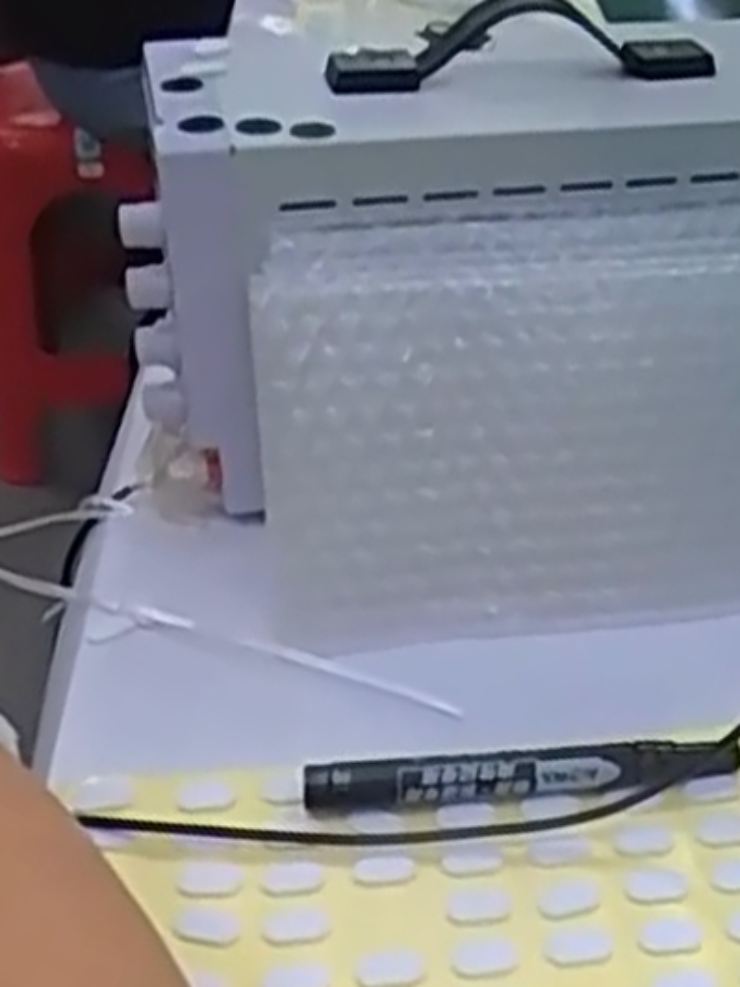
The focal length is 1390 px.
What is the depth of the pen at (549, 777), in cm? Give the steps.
Edges: (303, 791), (739, 760)
Physical size across the line of sight ≈ 13.1 cm
Size in the image = √((739 − 303)² + (791 − 760)²) = 437 px
Distance from the camera = focal length × physical size ÷ size in the image = 1390 × 13.1 ÷ 437 = 41.7 cm
